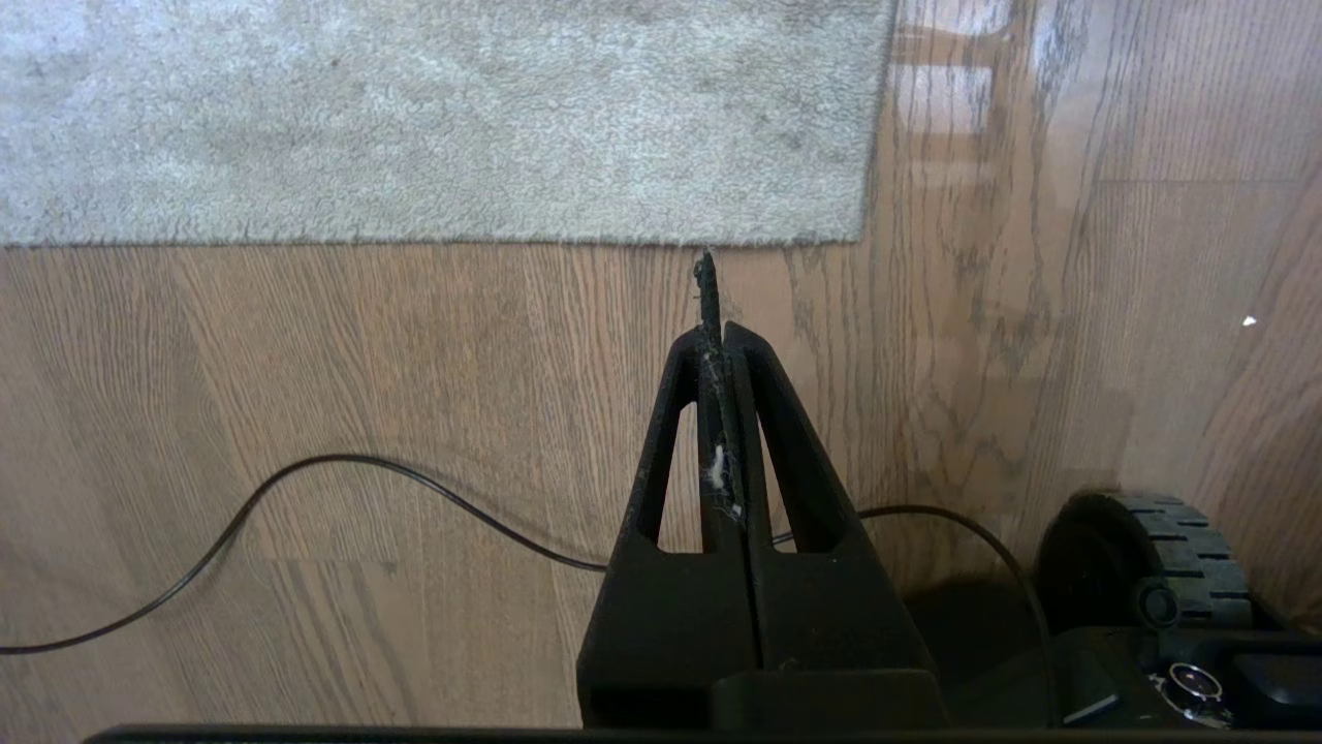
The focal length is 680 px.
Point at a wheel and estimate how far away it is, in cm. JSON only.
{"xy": [1127, 540], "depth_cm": 45.7}
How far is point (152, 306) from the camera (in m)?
0.489
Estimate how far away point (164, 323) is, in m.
0.494
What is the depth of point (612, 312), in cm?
47.9
